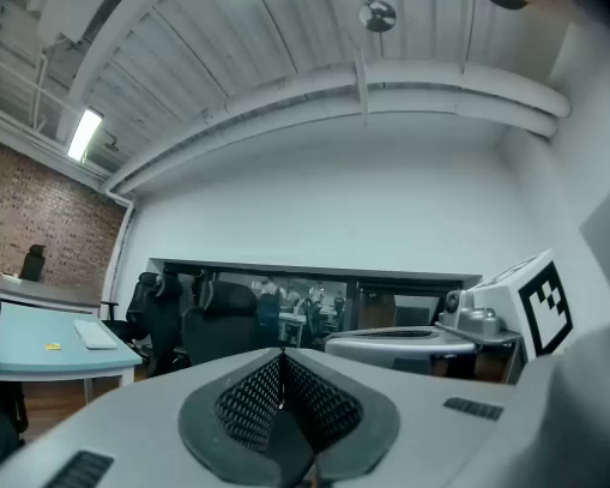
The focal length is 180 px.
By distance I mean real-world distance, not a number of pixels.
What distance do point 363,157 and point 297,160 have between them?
0.619m

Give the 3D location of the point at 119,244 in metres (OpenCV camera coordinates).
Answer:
(-3.066, -0.091, 2.116)

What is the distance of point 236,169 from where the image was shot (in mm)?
1934

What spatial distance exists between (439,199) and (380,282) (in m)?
0.809

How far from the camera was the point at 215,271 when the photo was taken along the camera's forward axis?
6.423 feet

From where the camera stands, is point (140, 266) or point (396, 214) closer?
point (396, 214)

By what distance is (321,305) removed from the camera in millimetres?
1576

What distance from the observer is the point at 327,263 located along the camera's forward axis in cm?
132.3

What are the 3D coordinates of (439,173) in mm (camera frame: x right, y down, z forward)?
(1132, -610, 1345)

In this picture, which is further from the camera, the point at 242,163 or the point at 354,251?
the point at 242,163

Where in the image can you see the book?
[95, 335]

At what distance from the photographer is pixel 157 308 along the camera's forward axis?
2.845ft

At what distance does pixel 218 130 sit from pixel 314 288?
1.740m

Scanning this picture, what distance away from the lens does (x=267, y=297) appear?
1746 mm

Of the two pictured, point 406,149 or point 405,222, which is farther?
point 406,149

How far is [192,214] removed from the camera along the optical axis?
191.8 centimetres

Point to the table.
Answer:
[29,362]

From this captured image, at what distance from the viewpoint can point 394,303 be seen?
1457 mm

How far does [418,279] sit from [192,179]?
2.833m
